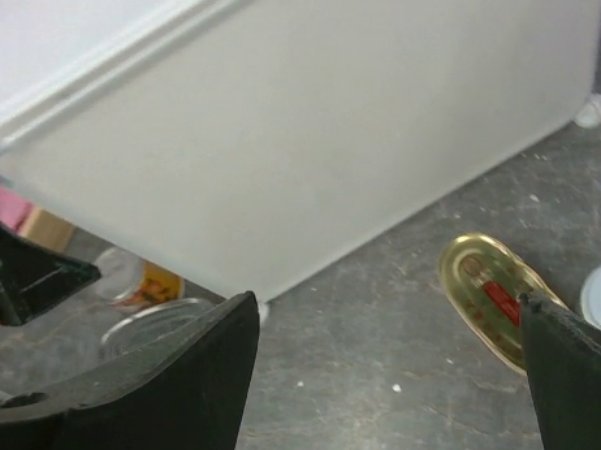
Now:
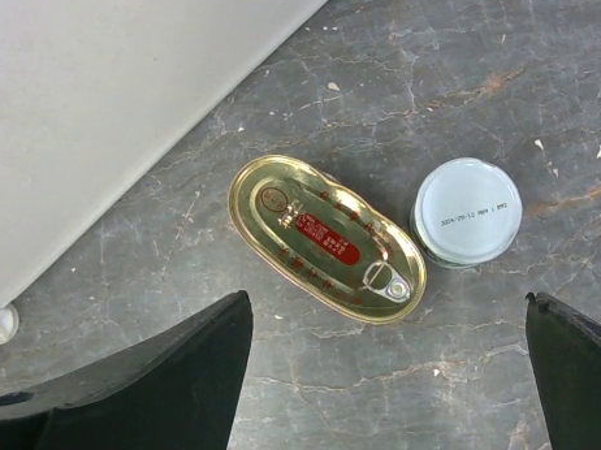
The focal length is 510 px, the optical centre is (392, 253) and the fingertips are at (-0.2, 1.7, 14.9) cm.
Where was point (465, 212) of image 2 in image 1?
out of view
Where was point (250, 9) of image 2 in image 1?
[487, 134]
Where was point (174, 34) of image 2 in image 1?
[435, 141]
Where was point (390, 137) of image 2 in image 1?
[572, 242]
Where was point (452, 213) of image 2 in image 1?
out of view
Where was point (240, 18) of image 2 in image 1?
[478, 139]
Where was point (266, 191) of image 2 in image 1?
[467, 258]
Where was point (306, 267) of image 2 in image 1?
[485, 321]
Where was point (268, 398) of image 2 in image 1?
[425, 424]
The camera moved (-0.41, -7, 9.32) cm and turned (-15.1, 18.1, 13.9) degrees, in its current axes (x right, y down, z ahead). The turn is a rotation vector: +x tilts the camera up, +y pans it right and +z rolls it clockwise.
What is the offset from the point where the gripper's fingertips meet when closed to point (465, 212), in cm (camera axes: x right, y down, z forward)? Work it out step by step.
Same point in image 1: out of view, so can't triangulate
Depth by eye ≈ 30.8 cm
Right of the camera = (x − centre x) × depth / focal length = (465 − 392) × 30.8 / 510 = 4.4 cm
Down from the camera = (y − centre y) × depth / focal length = (212 − 253) × 30.8 / 510 = -2.5 cm
From the fingertips = (right, down, depth) − fingertips = (4.4, -2.5, 30.8) − (-0.2, 1.7, 14.9) = (4.6, -4.2, 15.9) cm
Between the fingers? no
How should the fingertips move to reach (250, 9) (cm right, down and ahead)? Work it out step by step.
Same point in image 1: (487, 134)
Lens distortion: small
Corrected for the turn = (487, 134) rotated by (15.1, -18.1, -13.9) degrees = (274, -22)
Parallax in y = -22 − 9 = -31 px
Pixels from centre = -22 − 253 = -275 px
Depth = (focal length × move down − pixels from centre × move ahead) / parallax = (510 × (-7) − (-275) × 9.32) / (-31) = (-3570 − (-2563)) / (-31) = -1007 / (-31) = 32.5 cm
Right of the camera ≈ -9.2 cm
Down from the camera ≈ -15.8 cm
From the fingertips = (right, down, depth) − fingertips = (-9.2, -15.8, 32.5) − (-0.2, 1.7, 14.9) = (-9.0, -17.5, 17.6) cm
Between the fingers? no
